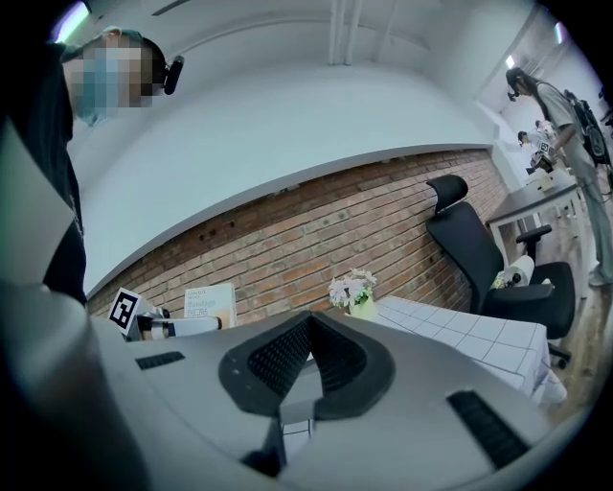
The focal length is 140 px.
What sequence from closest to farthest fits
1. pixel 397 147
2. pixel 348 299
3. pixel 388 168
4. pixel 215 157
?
pixel 348 299 → pixel 215 157 → pixel 397 147 → pixel 388 168

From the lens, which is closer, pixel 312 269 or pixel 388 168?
pixel 312 269

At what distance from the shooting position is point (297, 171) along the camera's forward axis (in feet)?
1.995

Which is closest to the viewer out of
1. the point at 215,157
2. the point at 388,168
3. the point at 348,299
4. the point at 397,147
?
the point at 348,299

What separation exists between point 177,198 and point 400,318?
3.564 feet

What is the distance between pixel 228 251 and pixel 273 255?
0.239 meters

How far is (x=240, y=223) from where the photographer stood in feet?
2.320

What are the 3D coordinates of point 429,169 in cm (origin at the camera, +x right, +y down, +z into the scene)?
(87.4, -53.4, 80.1)

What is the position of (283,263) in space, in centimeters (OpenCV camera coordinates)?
(-12.1, 9.5, 67.0)

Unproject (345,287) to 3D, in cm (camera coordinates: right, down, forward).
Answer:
(13.6, 16.4, 51.7)

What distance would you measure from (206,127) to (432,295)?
5.338 feet

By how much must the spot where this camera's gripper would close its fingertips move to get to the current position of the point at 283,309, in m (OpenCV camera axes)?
(-0.107, 0.252, 0.521)

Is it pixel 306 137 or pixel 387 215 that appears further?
pixel 387 215

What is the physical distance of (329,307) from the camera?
0.630m

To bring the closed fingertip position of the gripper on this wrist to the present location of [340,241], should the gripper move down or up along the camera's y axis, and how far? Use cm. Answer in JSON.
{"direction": "up", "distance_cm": 6.2}

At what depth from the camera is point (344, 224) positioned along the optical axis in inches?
27.91

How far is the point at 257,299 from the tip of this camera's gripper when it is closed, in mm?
617

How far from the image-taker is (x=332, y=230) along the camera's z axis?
70.3 cm

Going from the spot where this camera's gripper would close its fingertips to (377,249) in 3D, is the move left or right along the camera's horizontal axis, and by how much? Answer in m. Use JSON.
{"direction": "right", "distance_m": 0.353}

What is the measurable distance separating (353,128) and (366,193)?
0.387m

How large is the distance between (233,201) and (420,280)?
3.405 feet

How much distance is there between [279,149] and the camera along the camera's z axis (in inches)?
24.70

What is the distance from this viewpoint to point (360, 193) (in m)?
0.746

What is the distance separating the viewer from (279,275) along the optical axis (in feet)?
2.161

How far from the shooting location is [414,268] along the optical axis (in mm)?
666

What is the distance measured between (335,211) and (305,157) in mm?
302

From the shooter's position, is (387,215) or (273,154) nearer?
(273,154)
